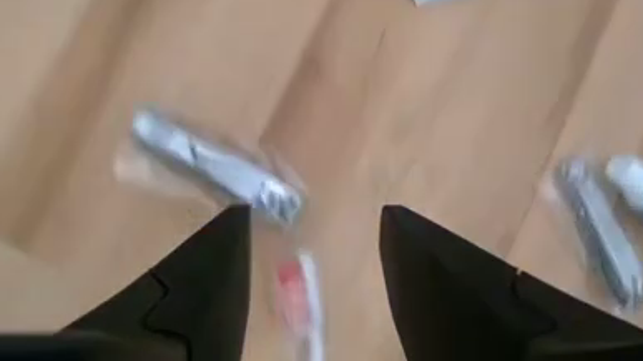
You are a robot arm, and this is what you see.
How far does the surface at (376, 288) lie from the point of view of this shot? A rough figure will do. 25 centimetres
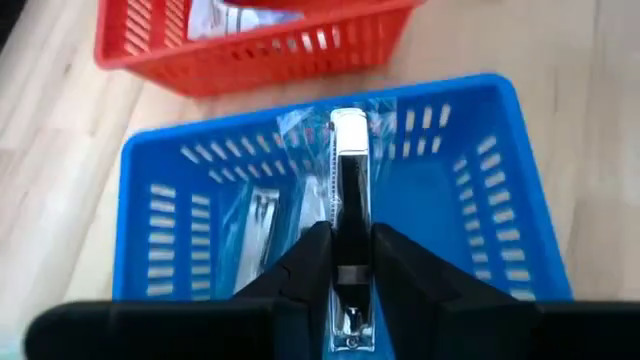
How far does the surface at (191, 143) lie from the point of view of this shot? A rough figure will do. 14 centimetres
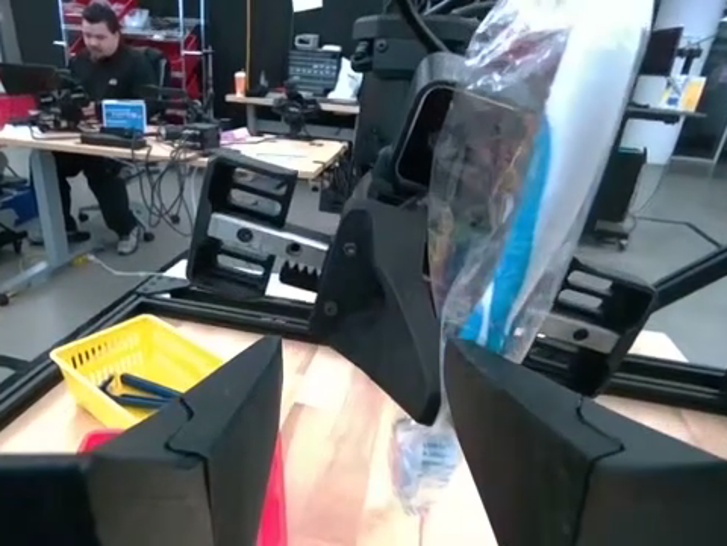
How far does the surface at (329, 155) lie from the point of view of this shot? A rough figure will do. 211 centimetres
